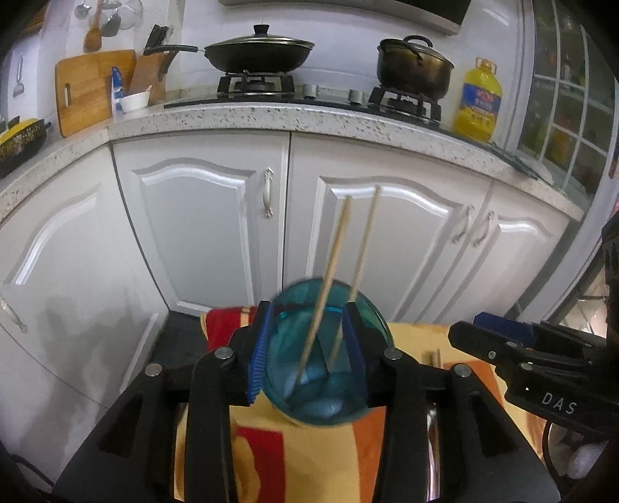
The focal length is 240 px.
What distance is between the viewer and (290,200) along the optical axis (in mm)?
479

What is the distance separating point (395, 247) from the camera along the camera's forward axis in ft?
1.75

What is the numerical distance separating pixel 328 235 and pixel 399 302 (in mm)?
328

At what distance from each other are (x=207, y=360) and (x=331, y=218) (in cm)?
44.7

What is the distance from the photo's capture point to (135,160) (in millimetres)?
419

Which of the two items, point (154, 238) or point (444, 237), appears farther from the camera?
point (154, 238)

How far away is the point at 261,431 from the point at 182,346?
0.69 meters

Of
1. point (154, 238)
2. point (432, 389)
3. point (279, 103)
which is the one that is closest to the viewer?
point (432, 389)

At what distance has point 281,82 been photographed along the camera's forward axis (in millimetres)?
553

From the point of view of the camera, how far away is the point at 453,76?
24.93 inches

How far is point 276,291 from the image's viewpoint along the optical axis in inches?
26.28

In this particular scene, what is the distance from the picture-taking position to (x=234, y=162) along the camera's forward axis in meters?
0.43

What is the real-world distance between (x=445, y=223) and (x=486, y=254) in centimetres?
19.9

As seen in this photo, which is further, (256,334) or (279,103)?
(279,103)

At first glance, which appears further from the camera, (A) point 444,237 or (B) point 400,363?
(A) point 444,237

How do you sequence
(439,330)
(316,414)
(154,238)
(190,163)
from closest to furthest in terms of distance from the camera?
(316,414) < (439,330) < (190,163) < (154,238)

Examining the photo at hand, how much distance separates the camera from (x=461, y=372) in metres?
0.06

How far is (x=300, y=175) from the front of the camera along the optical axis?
0.44 m

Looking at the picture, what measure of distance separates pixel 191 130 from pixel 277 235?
0.973 feet

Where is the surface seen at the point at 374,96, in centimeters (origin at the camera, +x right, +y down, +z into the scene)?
(19.7, -45.2, 56.1)

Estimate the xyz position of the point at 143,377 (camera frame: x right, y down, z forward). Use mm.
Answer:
(-57, 43, 60)

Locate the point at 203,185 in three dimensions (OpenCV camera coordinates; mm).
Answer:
(-221, -145, 463)

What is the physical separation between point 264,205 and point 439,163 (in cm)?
36.3
